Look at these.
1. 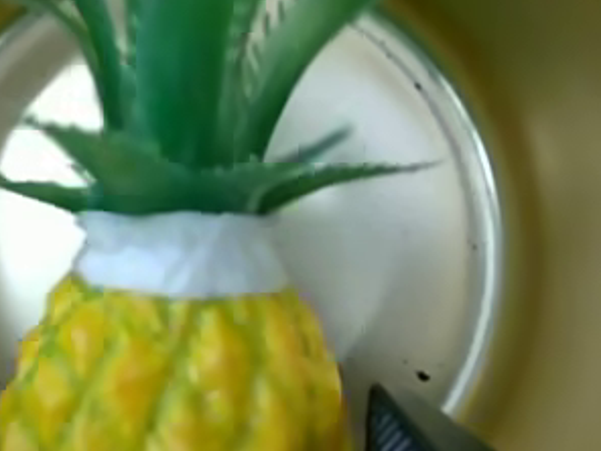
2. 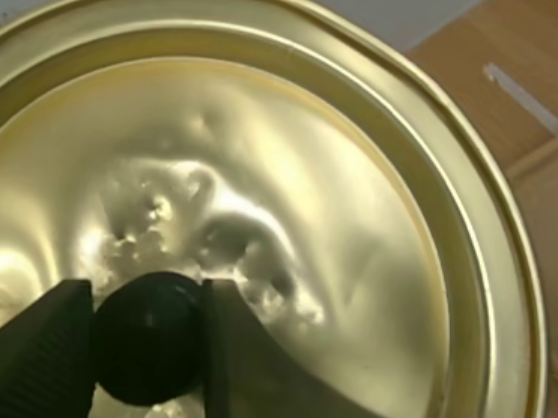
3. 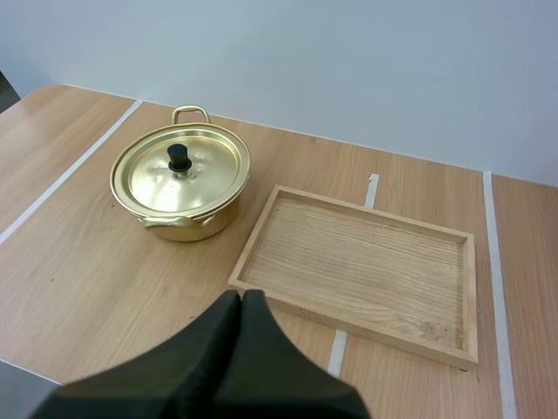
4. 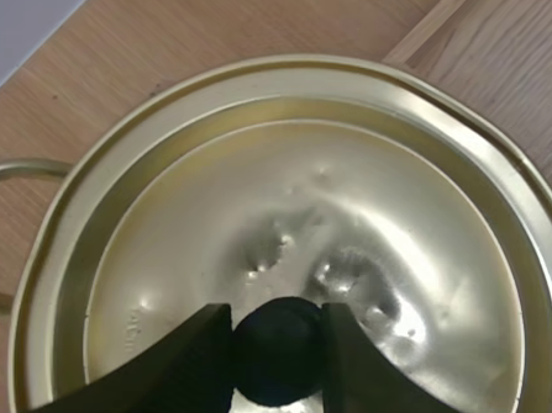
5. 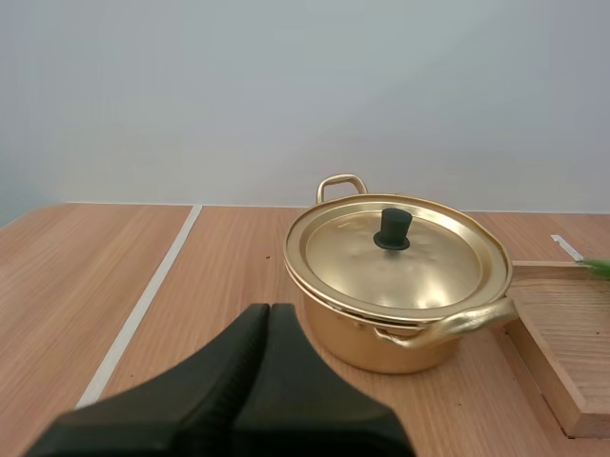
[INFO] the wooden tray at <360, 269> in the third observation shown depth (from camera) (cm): 40
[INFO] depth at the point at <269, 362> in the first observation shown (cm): 10
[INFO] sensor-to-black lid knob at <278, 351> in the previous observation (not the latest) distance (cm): 12
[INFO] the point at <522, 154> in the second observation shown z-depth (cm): 48
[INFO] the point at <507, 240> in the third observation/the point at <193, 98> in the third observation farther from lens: point at <193, 98> in the third observation
